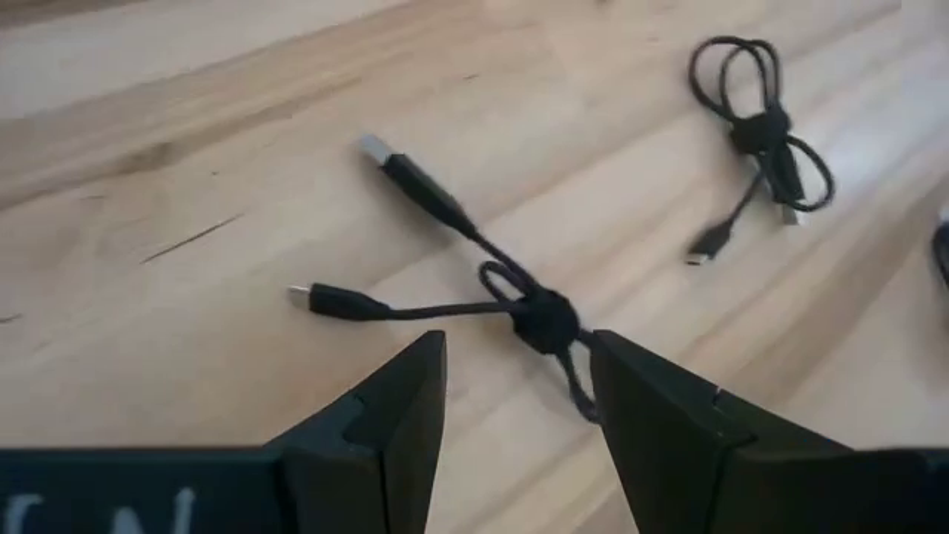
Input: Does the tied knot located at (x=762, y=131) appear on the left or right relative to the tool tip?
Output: right
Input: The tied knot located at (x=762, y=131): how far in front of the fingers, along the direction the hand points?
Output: about 146 millimeters
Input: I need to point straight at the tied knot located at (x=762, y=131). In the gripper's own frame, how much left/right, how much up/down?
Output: right: 128 millimeters and up: 41 millimeters
